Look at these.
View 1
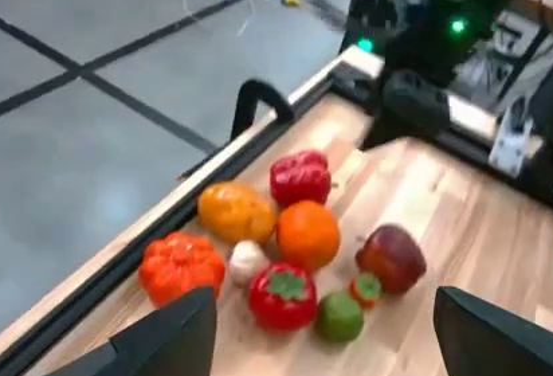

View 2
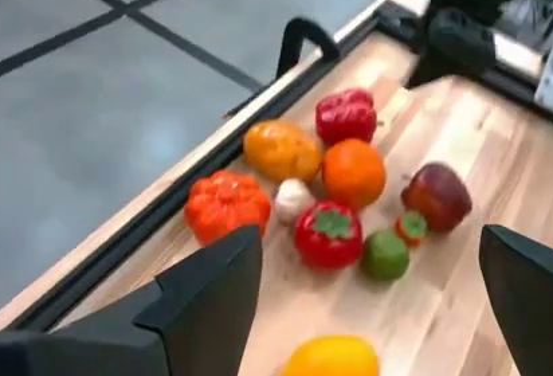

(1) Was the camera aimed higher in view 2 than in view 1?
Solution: No
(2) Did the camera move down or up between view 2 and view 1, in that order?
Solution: Up
